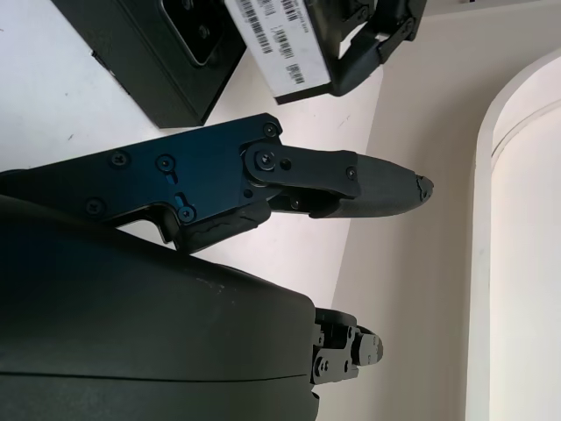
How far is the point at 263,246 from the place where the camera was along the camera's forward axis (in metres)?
0.364

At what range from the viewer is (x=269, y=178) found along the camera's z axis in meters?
0.088

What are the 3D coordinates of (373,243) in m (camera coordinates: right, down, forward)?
(0.180, 0.066, 0.719)

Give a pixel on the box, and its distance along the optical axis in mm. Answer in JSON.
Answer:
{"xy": [166, 53], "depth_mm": 172}

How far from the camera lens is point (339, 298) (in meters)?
0.688

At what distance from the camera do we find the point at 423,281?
2.143 ft

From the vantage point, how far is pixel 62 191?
0.067 meters

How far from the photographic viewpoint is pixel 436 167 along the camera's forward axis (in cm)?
75.6

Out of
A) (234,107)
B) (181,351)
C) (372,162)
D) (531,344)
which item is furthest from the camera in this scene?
(531,344)

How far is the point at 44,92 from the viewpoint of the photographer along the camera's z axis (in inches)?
6.22

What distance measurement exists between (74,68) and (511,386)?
684mm

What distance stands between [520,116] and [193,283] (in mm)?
860

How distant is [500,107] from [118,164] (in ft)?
2.459

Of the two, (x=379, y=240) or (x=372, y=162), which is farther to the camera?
(x=379, y=240)

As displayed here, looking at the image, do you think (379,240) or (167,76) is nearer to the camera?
(167,76)

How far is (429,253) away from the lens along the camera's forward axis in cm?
67.5

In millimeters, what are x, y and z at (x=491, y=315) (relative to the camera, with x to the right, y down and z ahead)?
(354, 180, 594)

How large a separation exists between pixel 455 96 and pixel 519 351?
0.571 m
